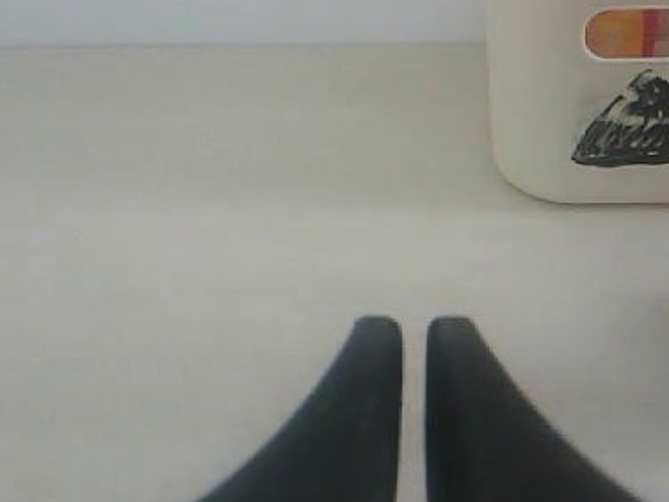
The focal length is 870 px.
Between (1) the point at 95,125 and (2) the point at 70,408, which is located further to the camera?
(1) the point at 95,125

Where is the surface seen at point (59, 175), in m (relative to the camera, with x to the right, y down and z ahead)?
(-0.168, -0.047, 0.559)

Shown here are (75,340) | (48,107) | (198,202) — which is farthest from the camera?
(48,107)

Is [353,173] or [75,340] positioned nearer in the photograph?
[75,340]

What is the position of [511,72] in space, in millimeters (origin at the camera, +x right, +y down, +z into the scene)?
(91, -92, 441)

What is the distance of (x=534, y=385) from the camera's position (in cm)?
37.3

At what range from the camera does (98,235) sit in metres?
0.499

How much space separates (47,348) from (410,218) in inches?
7.56

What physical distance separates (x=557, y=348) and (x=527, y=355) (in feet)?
0.047

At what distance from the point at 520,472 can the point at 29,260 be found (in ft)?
1.461

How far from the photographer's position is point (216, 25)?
0.694m

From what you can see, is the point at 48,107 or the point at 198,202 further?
the point at 48,107

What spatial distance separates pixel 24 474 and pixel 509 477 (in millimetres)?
327

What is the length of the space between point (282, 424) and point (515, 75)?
0.684 ft

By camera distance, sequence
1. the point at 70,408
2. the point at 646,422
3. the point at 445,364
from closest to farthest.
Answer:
1. the point at 445,364
2. the point at 646,422
3. the point at 70,408

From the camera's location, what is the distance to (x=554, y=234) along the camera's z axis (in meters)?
0.459

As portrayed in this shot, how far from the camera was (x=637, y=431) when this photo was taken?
348mm

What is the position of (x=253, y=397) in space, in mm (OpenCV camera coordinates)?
(-34, 62, 386)

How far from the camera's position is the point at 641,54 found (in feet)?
1.419

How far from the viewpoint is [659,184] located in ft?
1.494

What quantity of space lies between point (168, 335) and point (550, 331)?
178 mm

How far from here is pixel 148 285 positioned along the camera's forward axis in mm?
457

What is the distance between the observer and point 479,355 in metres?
0.104
